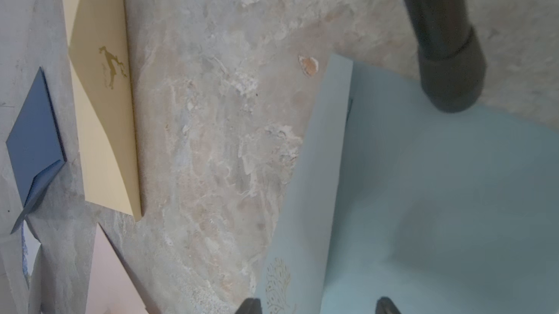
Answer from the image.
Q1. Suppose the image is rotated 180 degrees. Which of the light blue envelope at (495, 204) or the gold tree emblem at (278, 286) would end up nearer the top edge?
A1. The gold tree emblem.

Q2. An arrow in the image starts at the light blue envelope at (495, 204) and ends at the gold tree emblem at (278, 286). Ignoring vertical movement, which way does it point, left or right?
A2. Left.

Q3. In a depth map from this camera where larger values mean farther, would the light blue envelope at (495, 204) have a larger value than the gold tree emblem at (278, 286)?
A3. No.

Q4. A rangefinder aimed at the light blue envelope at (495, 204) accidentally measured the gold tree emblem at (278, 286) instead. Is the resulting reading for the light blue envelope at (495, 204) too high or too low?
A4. Too high.

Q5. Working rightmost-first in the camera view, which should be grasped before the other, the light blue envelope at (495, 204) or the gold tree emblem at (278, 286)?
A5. The light blue envelope.

